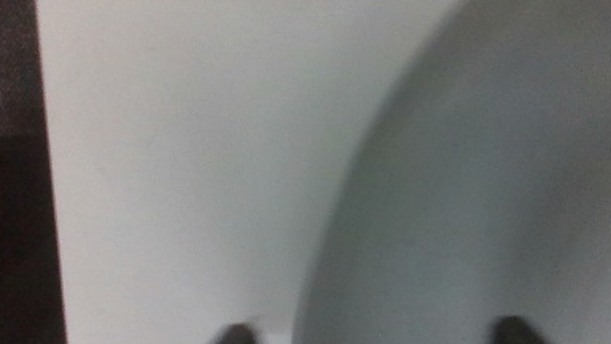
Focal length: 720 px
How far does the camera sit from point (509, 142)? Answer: approximately 4.5 in
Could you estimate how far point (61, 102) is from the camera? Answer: approximately 4.8 in
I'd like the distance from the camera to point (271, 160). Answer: approximately 4.7 in
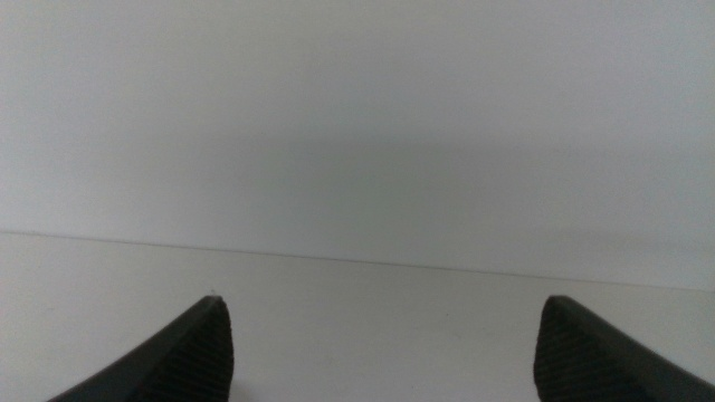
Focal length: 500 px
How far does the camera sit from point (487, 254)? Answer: approximately 23.6 in
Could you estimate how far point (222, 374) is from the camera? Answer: approximately 4.4 in
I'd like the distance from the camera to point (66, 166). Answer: approximately 25.9 in
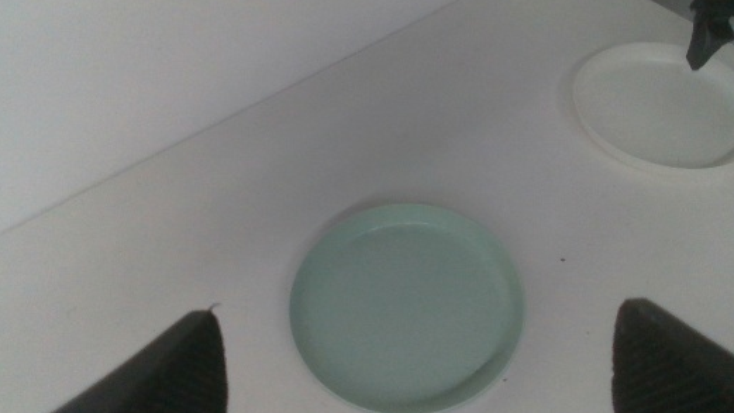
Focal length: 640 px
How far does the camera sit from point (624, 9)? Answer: approximately 30.8 in
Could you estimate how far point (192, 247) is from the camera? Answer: approximately 23.5 in
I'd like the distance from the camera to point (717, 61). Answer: approximately 26.7 in
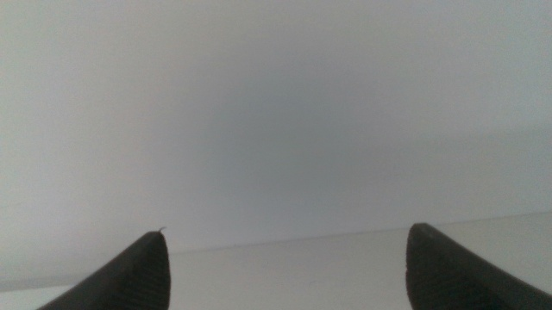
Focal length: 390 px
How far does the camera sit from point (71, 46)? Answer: approximately 22.9 in
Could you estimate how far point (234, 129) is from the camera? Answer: approximately 25.5 in
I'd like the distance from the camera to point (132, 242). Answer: approximately 27.2 in
